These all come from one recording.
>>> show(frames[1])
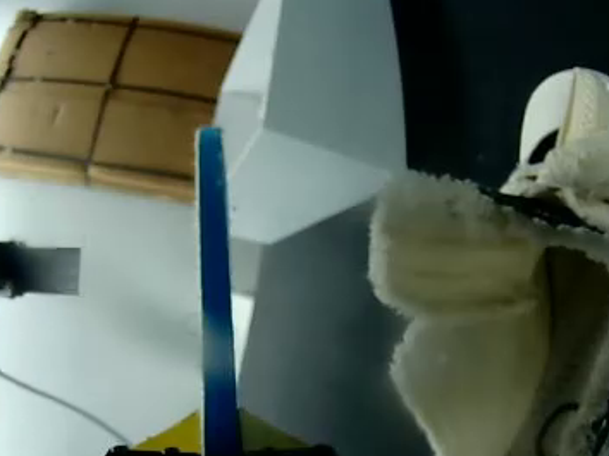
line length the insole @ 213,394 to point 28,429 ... 164.5 cm
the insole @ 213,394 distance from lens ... 8.0 cm
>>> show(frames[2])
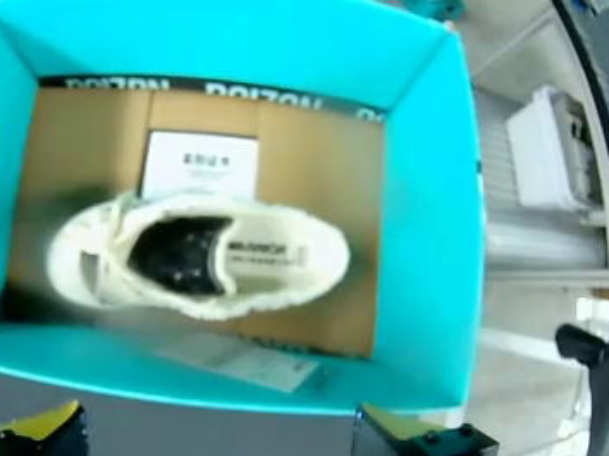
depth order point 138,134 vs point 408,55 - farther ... point 138,134
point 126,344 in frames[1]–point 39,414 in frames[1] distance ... 51.0 cm
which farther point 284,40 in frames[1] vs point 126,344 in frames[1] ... point 126,344 in frames[1]
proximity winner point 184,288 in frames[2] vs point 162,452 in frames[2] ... point 184,288 in frames[2]
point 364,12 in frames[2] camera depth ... 24.3 cm
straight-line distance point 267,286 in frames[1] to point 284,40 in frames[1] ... 41.6 cm
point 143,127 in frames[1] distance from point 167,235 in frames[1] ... 44.4 cm
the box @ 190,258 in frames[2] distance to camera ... 25.2 cm
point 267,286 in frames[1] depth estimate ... 61.5 cm
